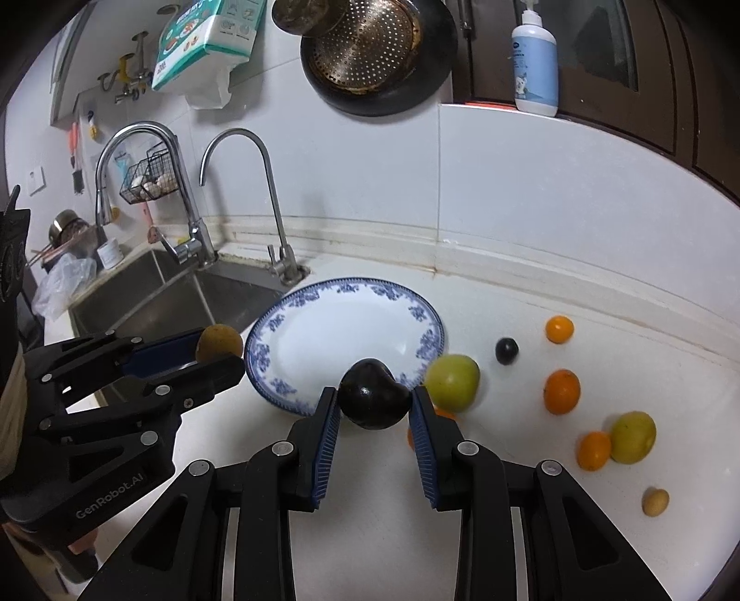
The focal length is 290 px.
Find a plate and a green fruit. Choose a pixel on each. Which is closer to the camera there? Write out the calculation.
Plate: at (301, 347), depth ~ 30.7 cm
Green fruit: at (453, 376), depth ~ 21.4 cm
Comparison: 21.4 < 30.7
Closer to the camera: green fruit
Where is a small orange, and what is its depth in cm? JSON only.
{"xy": [561, 395], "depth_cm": 20.0}
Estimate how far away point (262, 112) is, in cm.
37.9
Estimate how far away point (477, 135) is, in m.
0.287
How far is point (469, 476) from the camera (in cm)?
6.8
